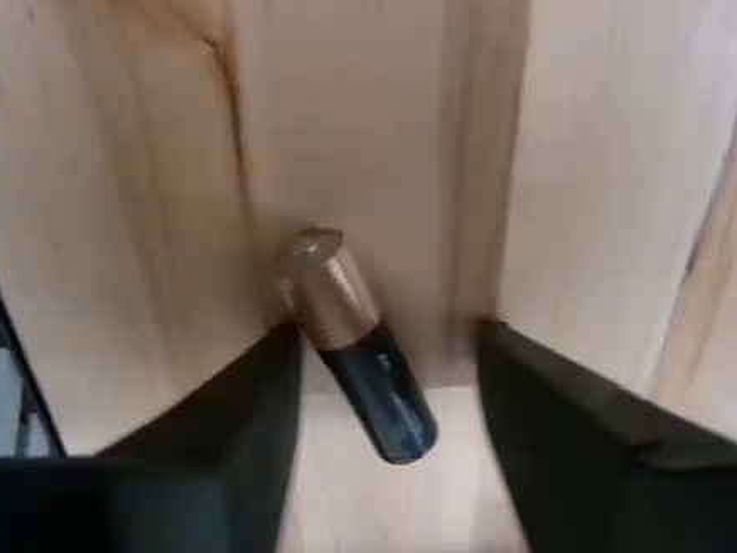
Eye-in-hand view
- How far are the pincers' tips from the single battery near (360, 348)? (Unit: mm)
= 21
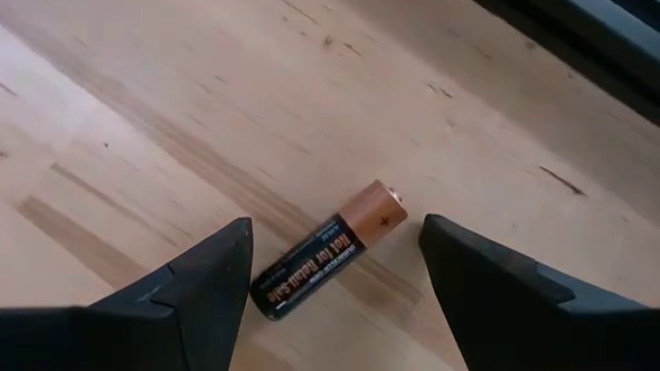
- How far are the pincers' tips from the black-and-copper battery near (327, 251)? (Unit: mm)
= 9
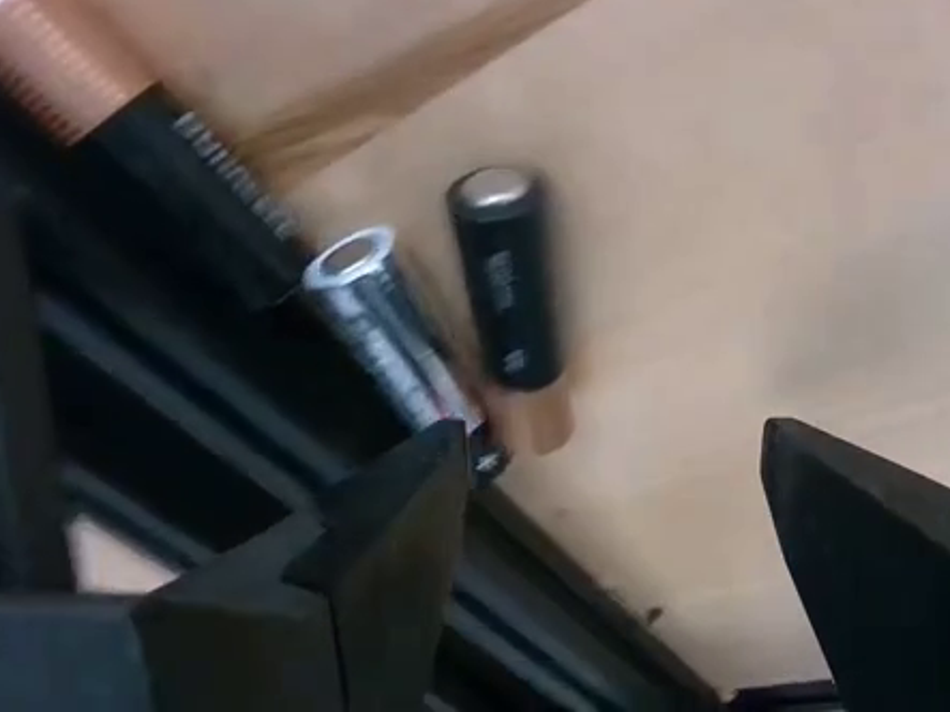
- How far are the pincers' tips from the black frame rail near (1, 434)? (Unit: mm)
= 80
